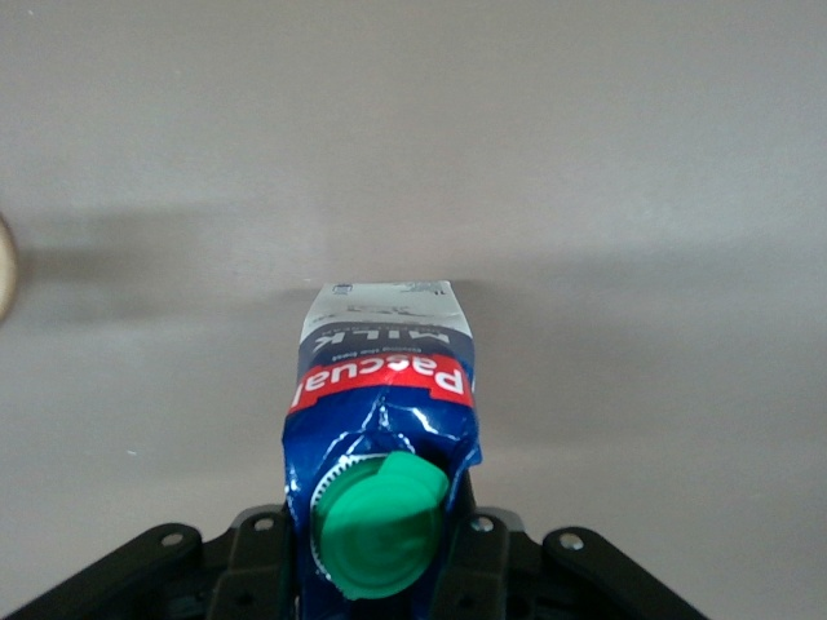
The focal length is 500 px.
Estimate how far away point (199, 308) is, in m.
0.344
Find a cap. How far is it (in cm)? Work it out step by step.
Location: (377, 527)
Edges: (311, 514), (440, 536)
Apparent span = sqrt((440 - 311)^2 + (536 - 514)^2) = 131 px
Real span: about 3.0 cm
Depth = focal length * real span / apparent span = 500 * 3.0 / 131 = 11.5 cm
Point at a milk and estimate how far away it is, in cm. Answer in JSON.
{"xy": [380, 386], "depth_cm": 12.2}
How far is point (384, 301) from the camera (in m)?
0.192
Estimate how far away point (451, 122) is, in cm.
33.9
